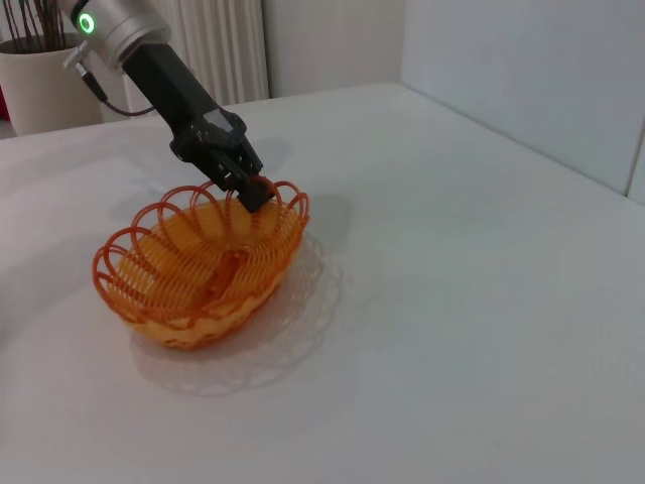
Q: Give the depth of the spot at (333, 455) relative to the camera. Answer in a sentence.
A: Relative to the camera, the spot at (333, 455) sits at a depth of 30.2 centimetres.
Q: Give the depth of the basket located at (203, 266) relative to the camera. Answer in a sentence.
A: Relative to the camera, the basket located at (203, 266) sits at a depth of 44.1 centimetres.
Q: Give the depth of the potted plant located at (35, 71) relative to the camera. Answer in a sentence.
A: Relative to the camera, the potted plant located at (35, 71) sits at a depth of 170.1 centimetres.
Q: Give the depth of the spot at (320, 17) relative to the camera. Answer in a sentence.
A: Relative to the camera, the spot at (320, 17) sits at a depth of 144.6 centimetres.
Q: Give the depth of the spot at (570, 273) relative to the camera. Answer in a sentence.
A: Relative to the camera, the spot at (570, 273) sits at a depth of 43.5 centimetres.
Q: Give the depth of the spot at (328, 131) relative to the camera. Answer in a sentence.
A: Relative to the camera, the spot at (328, 131) sits at a depth of 70.2 centimetres.
